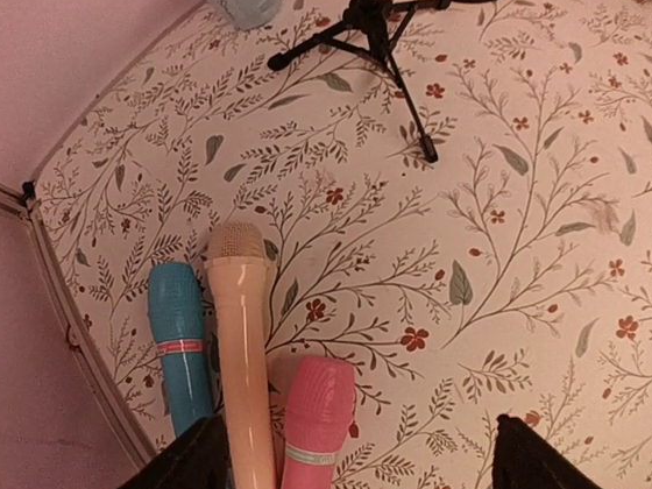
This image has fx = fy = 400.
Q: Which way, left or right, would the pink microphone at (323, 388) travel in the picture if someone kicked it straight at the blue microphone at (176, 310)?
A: Left.
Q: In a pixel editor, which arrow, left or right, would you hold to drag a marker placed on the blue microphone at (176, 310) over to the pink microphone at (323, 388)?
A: Right.
